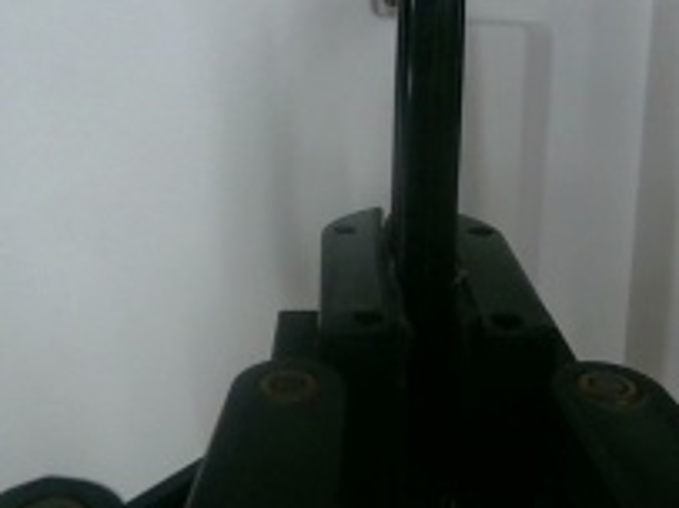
> Please estimate how far the upright handle at <429, 41> lies from the lid at <112, 175>. Use centimetres. No need to be exact.
12 cm
> Give me the direct distance from the spot at pixel <336, 489> to the spot at pixel <426, 279>. Use centimetres. No need to be exact.
3 cm
> does the spot at pixel <65, 148> exceed 38 cm in distance from the camera
Answer yes or no.
no
> how about the upright handle at <429, 41>, is it farther than 12 cm from the camera
Answer yes or no.
no
> From this vantage point, how far off is the lid at <112, 175>? Use centimetres. No need to be exact.
18 cm
> Quick one: depth of the spot at pixel <132, 95>? Use centimetres. No need to be exact.
18 cm
> Given 4.2 cm, is the spot at pixel <426, 279> nearer the camera than that? Answer yes or no.
no
> So how far away from us is the spot at pixel <650, 469> in this picture? Use centimetres. No need to be exact.
6 cm
